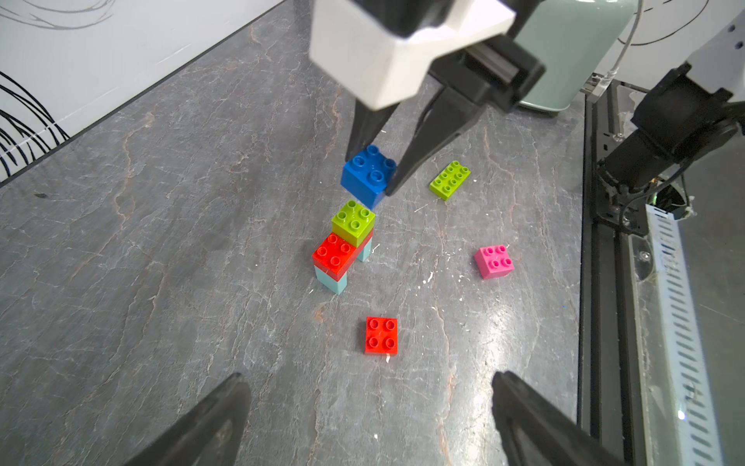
[request] Suppose someone mistakenly exchanged the positions of the blue brick located at [368, 170] and the pink brick located at [492, 258]. Would the blue brick located at [368, 170] end up on the left or right of the pink brick located at [492, 258] from this camera's view?
[reply] Right.
[request] Which direction, right or left, would the pink brick located at [492, 258] travel in this view if relocated farther from the gripper on the same side?
[reply] Right.
[request] If the pink brick located at [492, 258] and the blue brick located at [368, 170] were lined up directly in front of the lens without changing how far each is from it, which would be at least partly hidden, the pink brick located at [492, 258] or the blue brick located at [368, 170]?
[reply] The pink brick.
[request] If each object's y is its pixel distance from the top edge of the image, which is farther from zero, the blue brick located at [368, 170] or the pink brick located at [492, 258]?
[reply] The pink brick.
[request] Does a band rising from the image's bottom edge touch the long lime brick located at [456, 173] before it touches the pink brick located at [492, 258]?
[reply] No.
